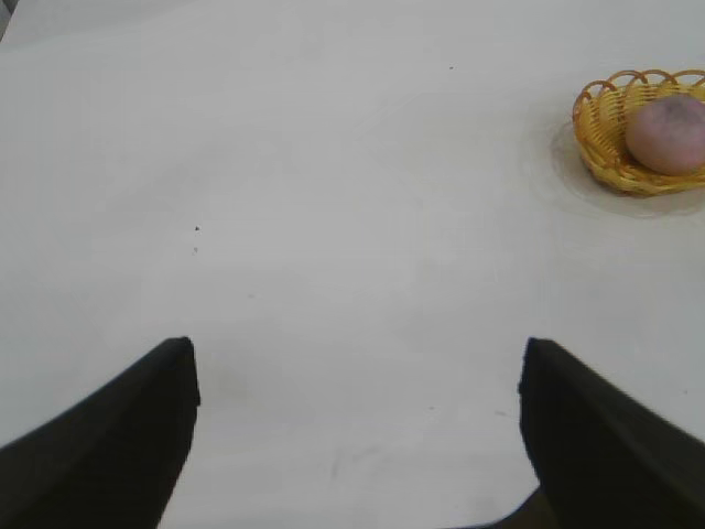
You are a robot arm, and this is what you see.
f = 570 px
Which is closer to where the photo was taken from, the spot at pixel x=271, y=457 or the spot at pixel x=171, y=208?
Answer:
The spot at pixel x=271, y=457, I think.
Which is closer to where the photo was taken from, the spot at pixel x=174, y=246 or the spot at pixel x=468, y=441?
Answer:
The spot at pixel x=468, y=441, I think.
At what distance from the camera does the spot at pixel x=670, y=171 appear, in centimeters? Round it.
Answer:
Maybe 43 centimeters.
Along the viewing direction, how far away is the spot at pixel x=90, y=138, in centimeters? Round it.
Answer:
About 49 centimeters.
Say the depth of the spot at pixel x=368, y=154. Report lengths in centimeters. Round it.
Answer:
Somewhere near 48 centimeters.
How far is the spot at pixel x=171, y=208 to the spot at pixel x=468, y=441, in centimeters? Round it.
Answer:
28 centimeters
